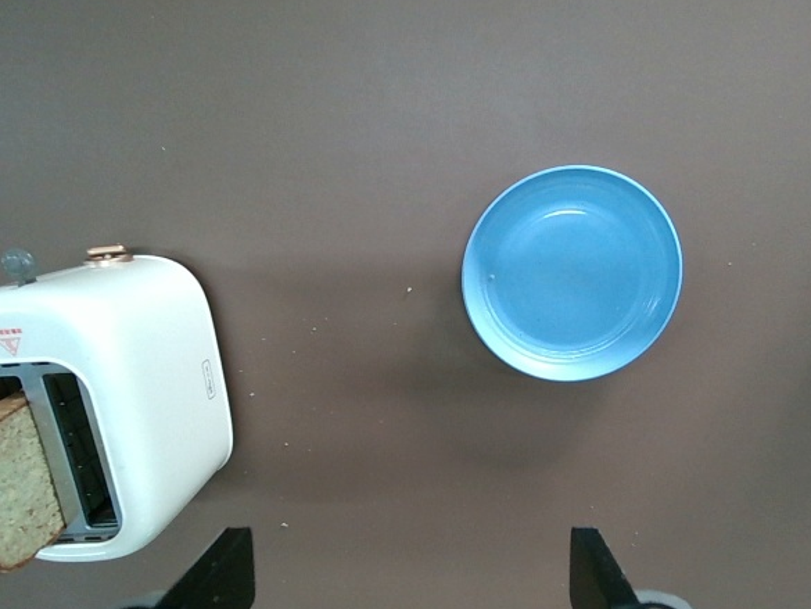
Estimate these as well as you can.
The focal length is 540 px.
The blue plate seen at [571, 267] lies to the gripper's right.
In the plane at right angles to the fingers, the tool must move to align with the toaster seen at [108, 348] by 232 millimetres to the left and 33 millimetres up.
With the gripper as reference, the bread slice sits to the left.
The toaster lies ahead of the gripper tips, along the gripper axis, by 219 millimetres.
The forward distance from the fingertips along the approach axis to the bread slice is 215 millimetres.
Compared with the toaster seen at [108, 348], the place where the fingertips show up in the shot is lower.
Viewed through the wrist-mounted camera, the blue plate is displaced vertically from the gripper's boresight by 95 millimetres up.
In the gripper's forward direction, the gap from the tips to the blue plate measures 348 millimetres.
